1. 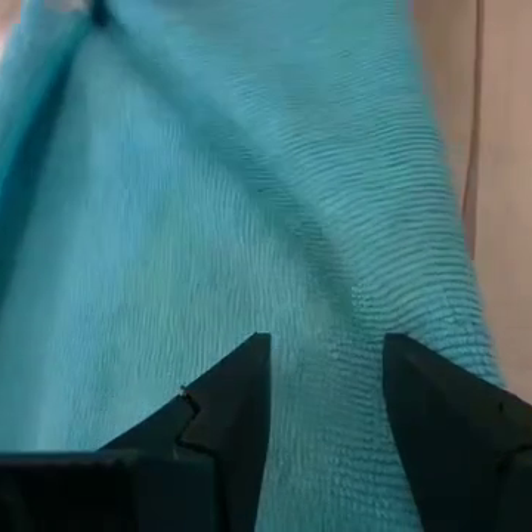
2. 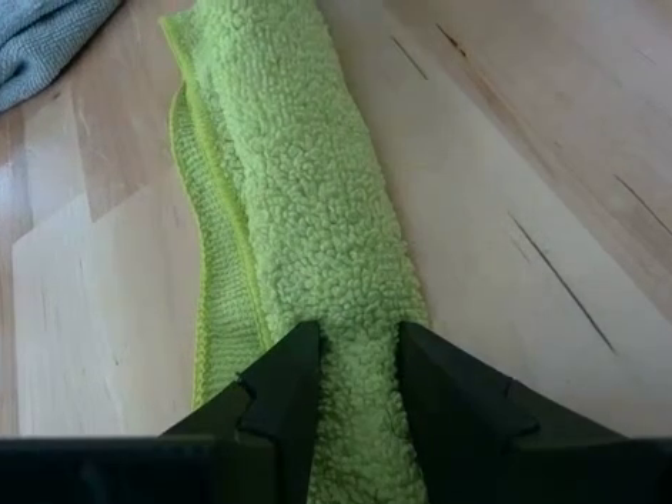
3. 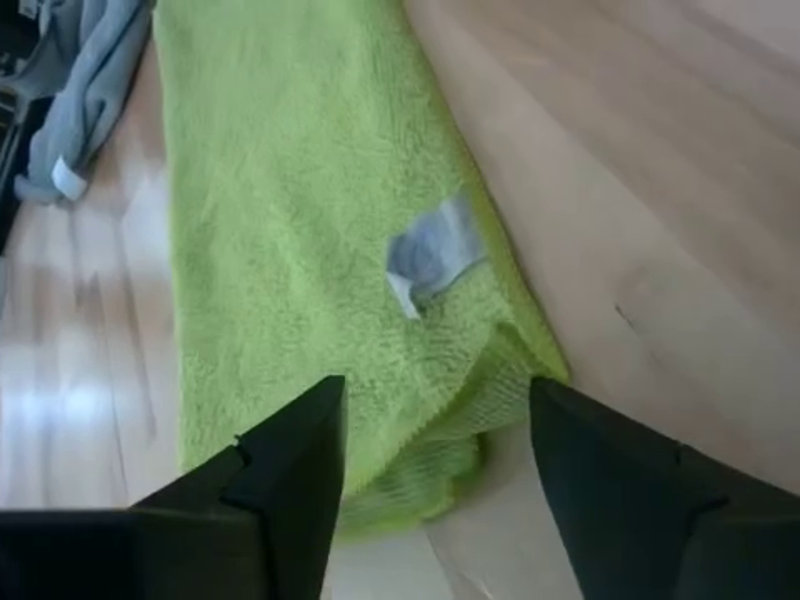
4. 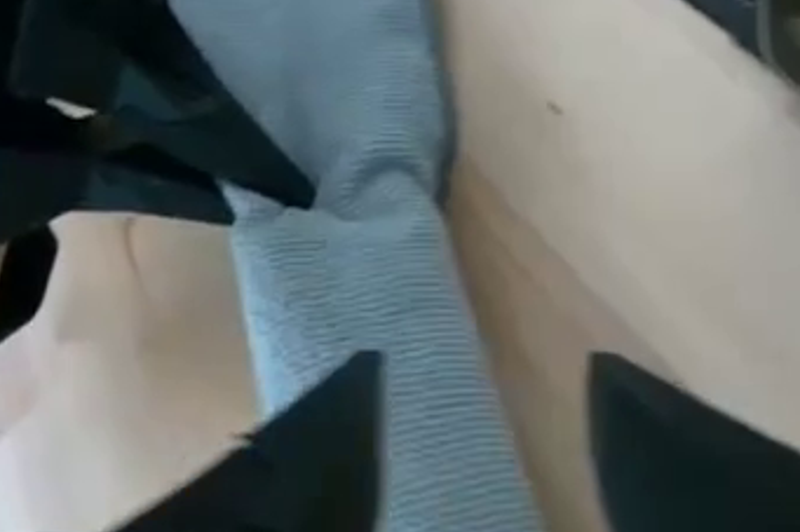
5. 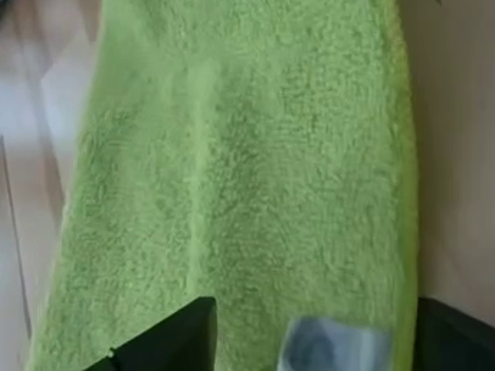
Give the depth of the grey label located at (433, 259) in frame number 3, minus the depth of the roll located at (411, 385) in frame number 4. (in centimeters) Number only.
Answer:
-3.1
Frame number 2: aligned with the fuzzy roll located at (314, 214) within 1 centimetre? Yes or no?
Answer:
no
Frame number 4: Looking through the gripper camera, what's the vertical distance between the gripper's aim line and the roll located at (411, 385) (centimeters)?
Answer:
down by 3.5
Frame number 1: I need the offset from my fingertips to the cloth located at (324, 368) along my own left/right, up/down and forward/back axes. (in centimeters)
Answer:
left by 0.1; down by 0.5; forward by 0.1
